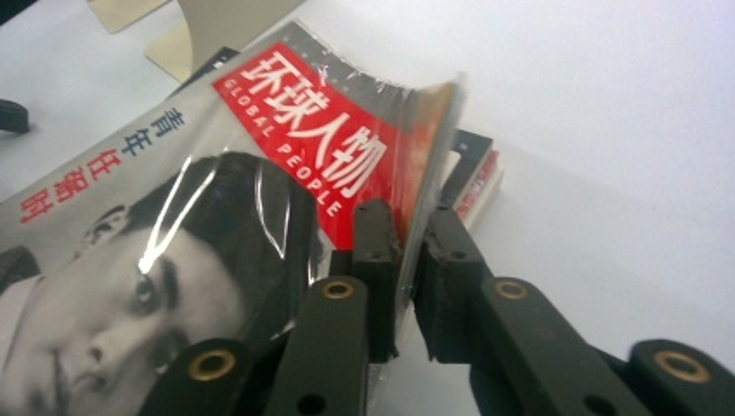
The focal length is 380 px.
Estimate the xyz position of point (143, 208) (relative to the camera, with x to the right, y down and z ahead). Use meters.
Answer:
(-0.112, 0.001, 0.188)

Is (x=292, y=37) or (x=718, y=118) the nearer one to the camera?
(x=718, y=118)

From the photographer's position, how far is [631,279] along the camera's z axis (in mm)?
155

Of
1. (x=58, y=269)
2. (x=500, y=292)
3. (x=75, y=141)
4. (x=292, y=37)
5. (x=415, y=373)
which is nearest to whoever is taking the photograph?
(x=500, y=292)

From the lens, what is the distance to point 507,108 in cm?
21.2

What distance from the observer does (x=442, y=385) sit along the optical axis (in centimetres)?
15.0

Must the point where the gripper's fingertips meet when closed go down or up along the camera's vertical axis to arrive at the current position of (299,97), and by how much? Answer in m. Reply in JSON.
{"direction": "up", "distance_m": 0.066}

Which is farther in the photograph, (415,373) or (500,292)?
(415,373)

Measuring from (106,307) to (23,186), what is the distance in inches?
6.96

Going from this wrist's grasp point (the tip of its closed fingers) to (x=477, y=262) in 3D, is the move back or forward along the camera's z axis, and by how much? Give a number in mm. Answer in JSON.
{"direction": "back", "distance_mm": 37}

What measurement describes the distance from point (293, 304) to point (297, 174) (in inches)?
2.53

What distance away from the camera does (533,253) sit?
169 millimetres

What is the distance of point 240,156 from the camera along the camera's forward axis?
0.193 m

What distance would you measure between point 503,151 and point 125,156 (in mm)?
207

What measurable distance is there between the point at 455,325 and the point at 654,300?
0.122m

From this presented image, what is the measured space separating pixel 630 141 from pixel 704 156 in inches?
1.20

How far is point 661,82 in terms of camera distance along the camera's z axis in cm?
20.0

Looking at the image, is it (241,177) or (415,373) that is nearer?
(415,373)

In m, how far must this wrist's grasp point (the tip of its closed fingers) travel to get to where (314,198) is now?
0.071

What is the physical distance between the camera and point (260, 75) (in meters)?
0.216

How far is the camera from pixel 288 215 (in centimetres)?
17.1

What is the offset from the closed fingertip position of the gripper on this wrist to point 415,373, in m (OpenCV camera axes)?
(0.011, 0.062, 0.042)

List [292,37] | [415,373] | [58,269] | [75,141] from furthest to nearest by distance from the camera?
[75,141], [292,37], [58,269], [415,373]

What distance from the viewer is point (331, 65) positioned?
215mm

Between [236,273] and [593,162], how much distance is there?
0.581 ft

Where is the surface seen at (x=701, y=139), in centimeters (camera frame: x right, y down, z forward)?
(16.0, -3.3, 17.9)

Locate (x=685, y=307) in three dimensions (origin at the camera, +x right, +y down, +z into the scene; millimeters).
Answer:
(125, 39, 146)
